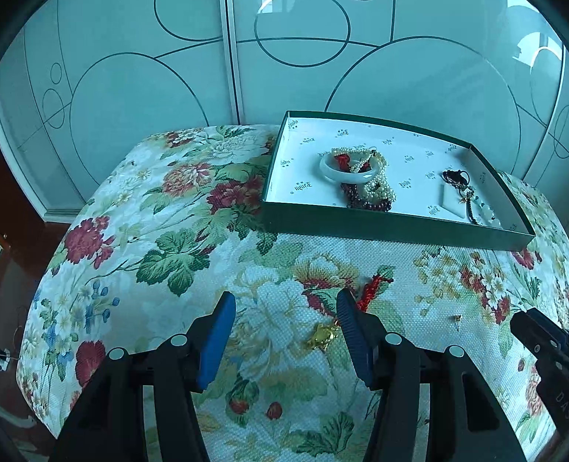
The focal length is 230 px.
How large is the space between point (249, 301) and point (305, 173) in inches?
6.16

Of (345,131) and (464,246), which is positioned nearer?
(464,246)

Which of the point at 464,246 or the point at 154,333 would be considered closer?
the point at 154,333

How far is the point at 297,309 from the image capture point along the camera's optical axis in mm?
152

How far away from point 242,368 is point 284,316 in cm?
4.6

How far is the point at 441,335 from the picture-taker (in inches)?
5.06

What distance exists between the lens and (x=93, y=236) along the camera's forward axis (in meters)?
0.203

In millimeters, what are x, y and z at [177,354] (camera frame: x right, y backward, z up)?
(-39, -66, -44)

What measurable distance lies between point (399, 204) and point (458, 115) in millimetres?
295

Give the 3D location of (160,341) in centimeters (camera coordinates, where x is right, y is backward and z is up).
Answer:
(-9.1, -13.4, -8.0)

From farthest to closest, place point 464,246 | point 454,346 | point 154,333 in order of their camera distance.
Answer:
1. point 464,246
2. point 154,333
3. point 454,346

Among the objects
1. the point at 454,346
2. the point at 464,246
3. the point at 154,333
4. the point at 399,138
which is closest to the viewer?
the point at 454,346

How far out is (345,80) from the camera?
0.307 m

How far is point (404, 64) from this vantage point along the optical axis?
0.257 metres

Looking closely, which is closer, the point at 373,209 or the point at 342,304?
the point at 342,304

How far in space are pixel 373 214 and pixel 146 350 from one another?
0.202 meters

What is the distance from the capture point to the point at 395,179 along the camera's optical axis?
0.808ft

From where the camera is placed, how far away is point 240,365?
126 millimetres

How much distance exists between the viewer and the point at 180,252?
0.186 meters

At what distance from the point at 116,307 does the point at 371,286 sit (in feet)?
0.700

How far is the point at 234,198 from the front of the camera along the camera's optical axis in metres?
0.228

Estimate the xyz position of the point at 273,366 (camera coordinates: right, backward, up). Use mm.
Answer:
(-7, -126, -86)

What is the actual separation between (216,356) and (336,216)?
0.129 m
